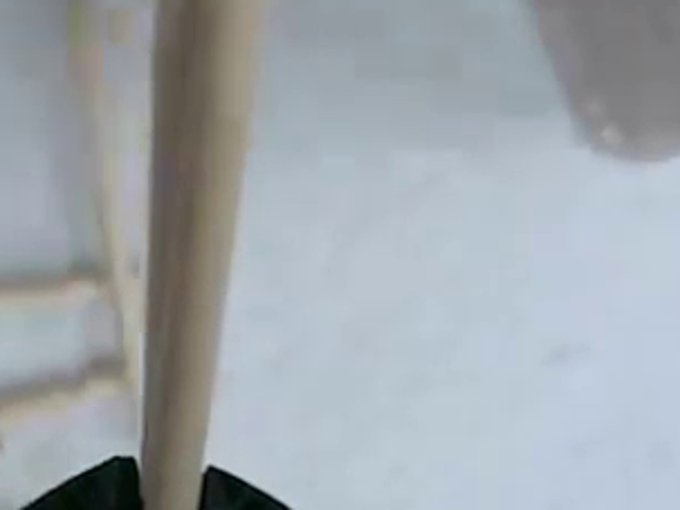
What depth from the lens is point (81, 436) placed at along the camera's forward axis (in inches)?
8.71

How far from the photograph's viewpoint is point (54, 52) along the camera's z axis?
0.21 metres

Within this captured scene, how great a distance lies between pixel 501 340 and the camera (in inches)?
9.58

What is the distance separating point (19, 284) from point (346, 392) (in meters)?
0.08

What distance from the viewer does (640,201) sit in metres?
0.25

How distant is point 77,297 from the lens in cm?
21.6

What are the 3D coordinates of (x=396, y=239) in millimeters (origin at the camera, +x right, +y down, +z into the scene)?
(13, -3, 233)

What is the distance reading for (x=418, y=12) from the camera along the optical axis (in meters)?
0.23

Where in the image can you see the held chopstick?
(214, 144)

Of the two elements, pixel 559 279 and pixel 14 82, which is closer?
pixel 14 82

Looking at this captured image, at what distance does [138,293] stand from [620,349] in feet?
0.38

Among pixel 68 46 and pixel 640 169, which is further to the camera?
pixel 640 169

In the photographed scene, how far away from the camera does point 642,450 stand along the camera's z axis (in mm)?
257

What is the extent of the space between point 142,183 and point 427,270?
0.07 metres

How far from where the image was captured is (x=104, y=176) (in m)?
0.21

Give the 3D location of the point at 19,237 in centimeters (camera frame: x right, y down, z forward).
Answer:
(-6.8, -0.4, 21.1)

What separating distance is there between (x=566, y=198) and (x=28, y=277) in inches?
4.83
